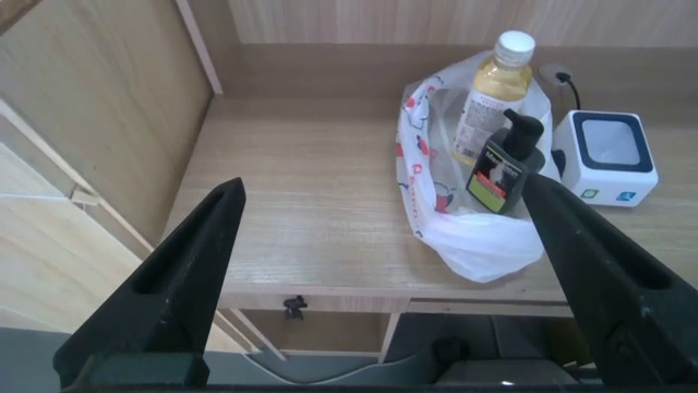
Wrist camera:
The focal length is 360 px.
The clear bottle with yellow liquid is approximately 5.9 centimeters in width.
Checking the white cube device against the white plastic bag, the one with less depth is the white plastic bag.
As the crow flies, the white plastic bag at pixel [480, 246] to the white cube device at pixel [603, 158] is 22.1 centimeters.
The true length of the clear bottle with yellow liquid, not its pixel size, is 18.0 centimeters.
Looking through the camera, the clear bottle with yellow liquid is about 40.8 centimeters away.
